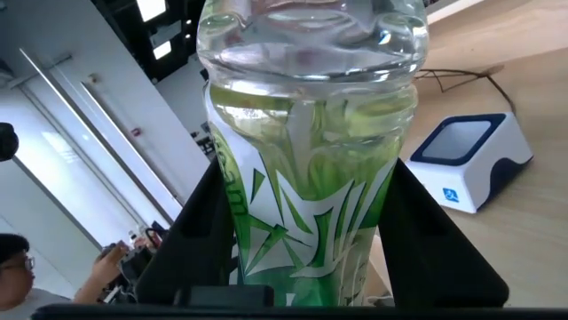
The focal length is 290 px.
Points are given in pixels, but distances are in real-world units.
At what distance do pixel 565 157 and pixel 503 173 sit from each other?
0.217ft

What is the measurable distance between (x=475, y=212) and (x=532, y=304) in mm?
113

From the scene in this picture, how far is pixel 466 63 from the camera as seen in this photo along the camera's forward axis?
71.8cm

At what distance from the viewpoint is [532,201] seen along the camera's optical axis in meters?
0.312

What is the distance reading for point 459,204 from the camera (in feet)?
1.120

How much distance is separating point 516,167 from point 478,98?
10.83 inches

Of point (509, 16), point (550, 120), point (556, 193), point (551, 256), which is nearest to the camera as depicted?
point (551, 256)

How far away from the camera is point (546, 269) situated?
25.0 centimetres

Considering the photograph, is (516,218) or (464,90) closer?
(516,218)

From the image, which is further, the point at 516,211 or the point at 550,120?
the point at 550,120

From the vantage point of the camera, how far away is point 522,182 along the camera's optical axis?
13.37 inches

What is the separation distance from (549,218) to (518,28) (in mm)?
480

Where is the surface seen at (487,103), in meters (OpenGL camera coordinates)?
(0.379, 0.101, -0.532)

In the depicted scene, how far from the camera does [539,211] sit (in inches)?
11.71

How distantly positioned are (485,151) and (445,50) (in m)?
0.529

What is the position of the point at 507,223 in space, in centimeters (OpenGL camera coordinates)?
(24.1, -6.9, -30.8)

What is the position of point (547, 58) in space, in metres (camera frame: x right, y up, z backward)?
(0.494, 0.186, -0.538)

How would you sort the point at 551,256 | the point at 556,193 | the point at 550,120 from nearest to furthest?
the point at 551,256
the point at 556,193
the point at 550,120

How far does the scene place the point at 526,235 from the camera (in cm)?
28.4

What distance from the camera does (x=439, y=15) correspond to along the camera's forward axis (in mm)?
587

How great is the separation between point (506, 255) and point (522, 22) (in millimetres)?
523

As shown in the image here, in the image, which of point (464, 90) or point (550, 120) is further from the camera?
point (464, 90)

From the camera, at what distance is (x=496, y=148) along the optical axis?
336 millimetres
